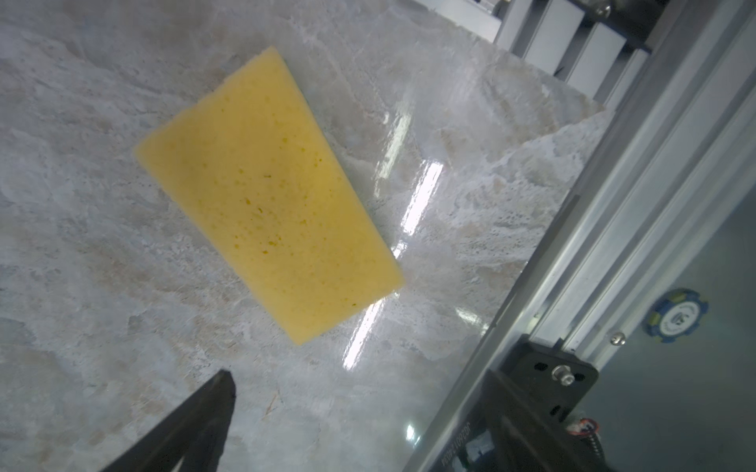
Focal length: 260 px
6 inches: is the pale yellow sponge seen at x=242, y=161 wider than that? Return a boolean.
False
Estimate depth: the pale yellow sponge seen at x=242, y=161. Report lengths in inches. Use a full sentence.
The pale yellow sponge seen at x=242, y=161 has a depth from the camera of 4.4 inches.
